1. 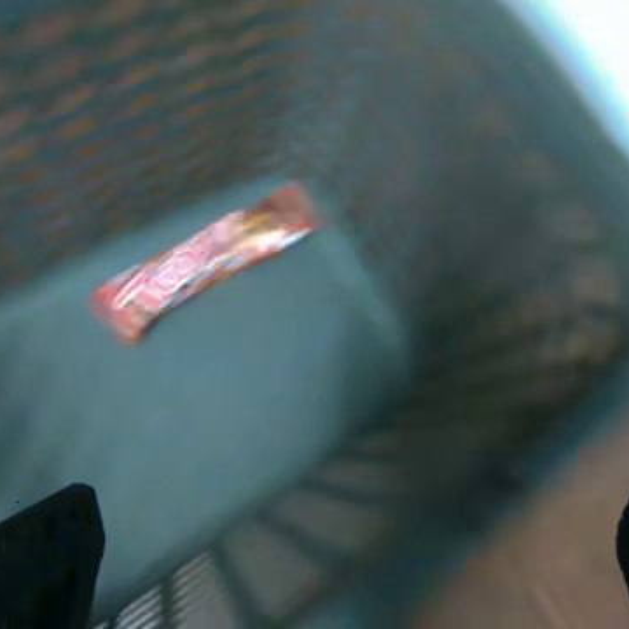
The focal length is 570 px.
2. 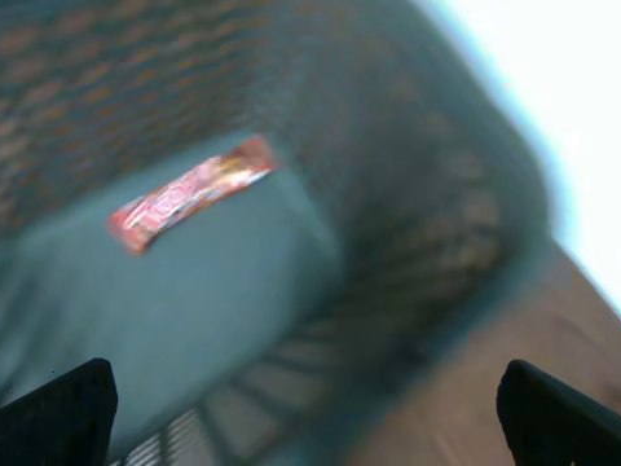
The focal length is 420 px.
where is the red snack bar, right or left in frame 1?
Left
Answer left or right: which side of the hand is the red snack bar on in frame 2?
Left
